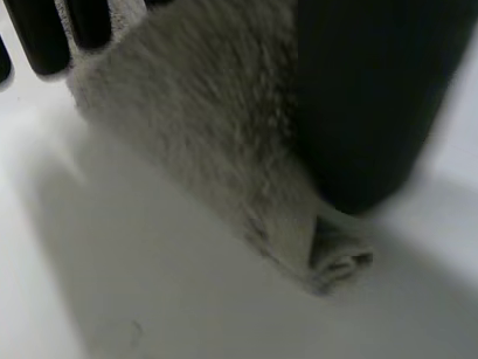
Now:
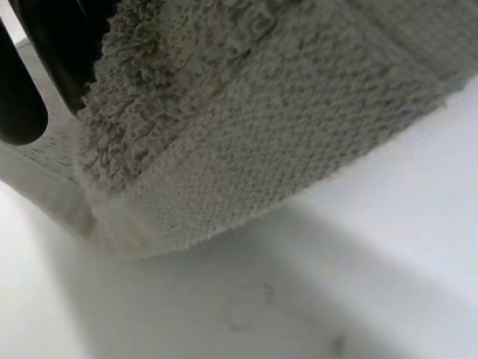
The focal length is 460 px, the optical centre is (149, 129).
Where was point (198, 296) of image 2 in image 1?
[63, 331]
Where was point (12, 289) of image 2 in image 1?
out of view
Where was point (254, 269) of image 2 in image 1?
[128, 301]
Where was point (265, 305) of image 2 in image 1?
[129, 348]
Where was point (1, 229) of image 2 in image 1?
out of view
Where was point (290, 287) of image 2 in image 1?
[161, 326]
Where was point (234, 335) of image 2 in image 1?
out of view
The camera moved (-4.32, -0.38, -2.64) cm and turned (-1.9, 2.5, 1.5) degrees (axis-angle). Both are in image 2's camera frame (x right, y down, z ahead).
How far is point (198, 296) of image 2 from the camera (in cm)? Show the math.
In image 1: (63, 331)
Lens distortion: small
Corrected for the turn = (63, 331) rotated by (1.9, -2.5, -1.5) degrees = (49, 317)
Disparity in x = 49 - 198 = -149 px
Pixels from centre = 49 - 149 = -100 px
Depth = (focal length * move right - pixels from centre * move ahead) / disparity = (460 * (-4.32) - (-100) * (-2.64)) / (-149) = (-1987.2 - 264) / (-149) = -2251.2 / (-149) = 15.1 cm
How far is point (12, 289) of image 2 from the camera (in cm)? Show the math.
In image 1: out of view, so can't triangulate
Depth ~ 19.7 cm
